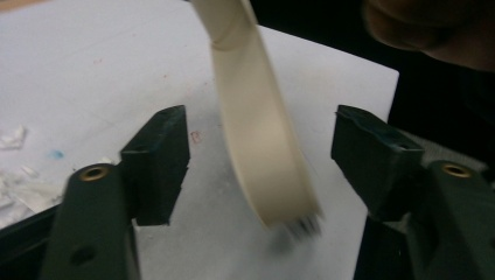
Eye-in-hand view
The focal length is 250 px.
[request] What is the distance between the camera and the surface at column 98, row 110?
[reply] It's about 23.6cm away.
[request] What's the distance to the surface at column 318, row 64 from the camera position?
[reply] About 34.0cm from the camera.
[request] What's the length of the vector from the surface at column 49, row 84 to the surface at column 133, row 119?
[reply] Just about 10.4cm.
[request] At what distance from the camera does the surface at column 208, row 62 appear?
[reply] It's about 31.4cm away.
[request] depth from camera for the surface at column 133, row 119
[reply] That's 23.2cm.
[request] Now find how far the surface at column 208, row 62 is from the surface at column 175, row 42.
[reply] They're about 6.6cm apart.
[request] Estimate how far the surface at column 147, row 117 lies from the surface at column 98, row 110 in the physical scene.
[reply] Best guess: 4.7cm.
